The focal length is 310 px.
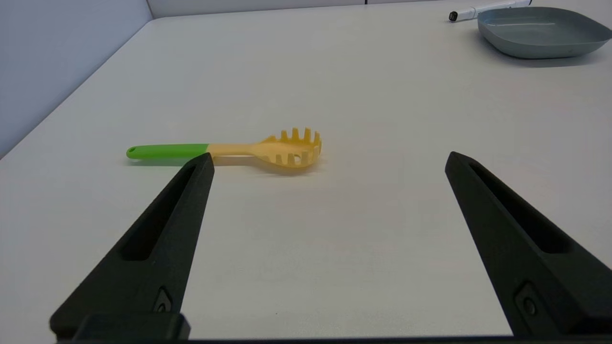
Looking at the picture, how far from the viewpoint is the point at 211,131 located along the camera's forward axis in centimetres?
30.1

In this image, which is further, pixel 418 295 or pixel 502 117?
pixel 502 117

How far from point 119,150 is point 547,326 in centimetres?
32.3

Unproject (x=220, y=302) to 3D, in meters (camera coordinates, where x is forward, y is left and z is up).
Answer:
(0.177, 0.052, -0.073)

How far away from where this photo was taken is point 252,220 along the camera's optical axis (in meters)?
0.219

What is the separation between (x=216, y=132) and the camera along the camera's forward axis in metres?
0.299

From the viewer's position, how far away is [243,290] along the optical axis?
0.182 metres

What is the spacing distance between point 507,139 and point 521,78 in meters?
0.127

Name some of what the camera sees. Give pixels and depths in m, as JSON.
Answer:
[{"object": "spoon-fork", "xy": [224, 150], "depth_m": 0.259}]

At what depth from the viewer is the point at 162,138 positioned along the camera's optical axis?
298 millimetres

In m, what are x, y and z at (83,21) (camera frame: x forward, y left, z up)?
(0.408, 0.303, 0.207)

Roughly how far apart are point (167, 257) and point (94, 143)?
0.285 meters

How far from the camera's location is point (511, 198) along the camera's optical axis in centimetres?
8.9

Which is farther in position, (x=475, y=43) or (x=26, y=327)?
(x=475, y=43)

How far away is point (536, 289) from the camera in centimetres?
7.1

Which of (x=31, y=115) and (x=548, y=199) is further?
(x=31, y=115)

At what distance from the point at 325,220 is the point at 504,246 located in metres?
0.139

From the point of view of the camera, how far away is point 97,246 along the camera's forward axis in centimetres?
21.0
